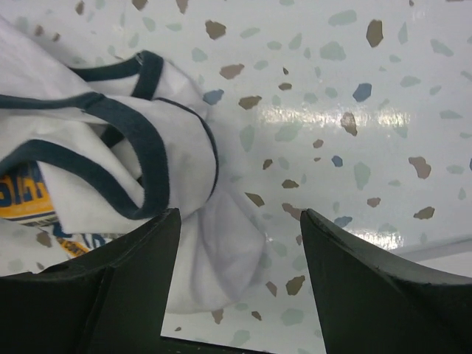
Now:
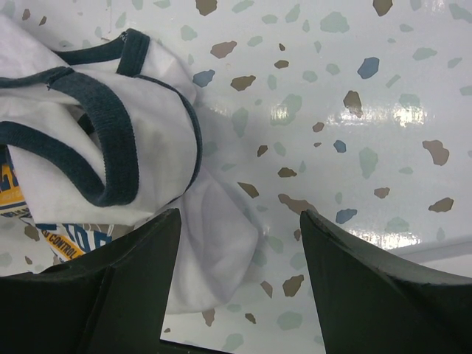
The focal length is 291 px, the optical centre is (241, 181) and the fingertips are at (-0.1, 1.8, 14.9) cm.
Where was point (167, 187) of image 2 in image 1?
[191, 201]
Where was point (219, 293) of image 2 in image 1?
[231, 294]
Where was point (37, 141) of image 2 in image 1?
[67, 158]
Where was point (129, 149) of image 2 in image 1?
[162, 170]
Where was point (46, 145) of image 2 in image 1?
[75, 162]
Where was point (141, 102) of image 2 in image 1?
[170, 127]
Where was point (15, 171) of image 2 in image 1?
[45, 185]
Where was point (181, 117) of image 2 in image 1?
[202, 139]
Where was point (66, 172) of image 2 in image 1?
[96, 186]
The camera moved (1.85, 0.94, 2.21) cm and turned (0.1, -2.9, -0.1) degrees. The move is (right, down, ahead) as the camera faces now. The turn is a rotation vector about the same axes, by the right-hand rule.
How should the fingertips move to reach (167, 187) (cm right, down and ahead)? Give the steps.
Same point in image 1: (191, 201)
Lens distortion: small
Corrected for the turn = (191, 201) rotated by (-0.1, 2.9, 0.1) degrees = (206, 201)
Disparity in x = 206 − 167 = 39 px
Pixels from centre = 206 − 241 = -35 px
Depth = (focal length × move right − pixels from centre × move ahead) ÷ disparity = (291 × 1.85 − (-35) × 2.21) ÷ 39 = (538.35 − (-77.35)) ÷ 39 = 615.7 ÷ 39 = 15.8 cm
Right of the camera = (x − centre x) × depth ÷ focal length = (167 − 241) × 15.8 ÷ 291 = -4.0 cm
Down from the camera = (y − centre y) × depth ÷ focal length = (187 − 181) × 15.8 ÷ 291 = 0.3 cm
Offset = (right, down, depth) − fingertips = (-4.0, 0.3, 15.8) − (-0.1, 1.8, 14.9) = (-3.9, -1.5, 0.9) cm
Between the fingers? no
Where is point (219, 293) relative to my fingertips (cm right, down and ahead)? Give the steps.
Same point in image 1: (231, 294)
Lens distortion: small
Corrected for the turn = (231, 294) rotated by (-0.1, 2.9, 0.1) degrees = (246, 295)
Disparity in x = 246 − 219 = 27 px
Pixels from centre = 246 − 241 = 5 px
Depth = (focal length × move right − pixels from centre × move ahead) ÷ disparity = (291 × 1.85 − 5 × 2.21) ÷ 27 = (538.35 − 11.05) ÷ 27 = 527.3 ÷ 27 = 19.5 cm
Right of the camera = (x − centre x) × depth ÷ focal length = (219 − 241) × 19.5 ÷ 291 = -1.5 cm
Down from the camera = (y − centre y) × depth ÷ focal length = (293 − 181) × 19.5 ÷ 291 = 7.5 cm
Offset = (right, down, depth) − fingertips = (-1.5, 7.5, 19.5) − (-0.1, 1.8, 14.9) = (-1.4, 5.7, 4.6) cm
Between the fingers? no
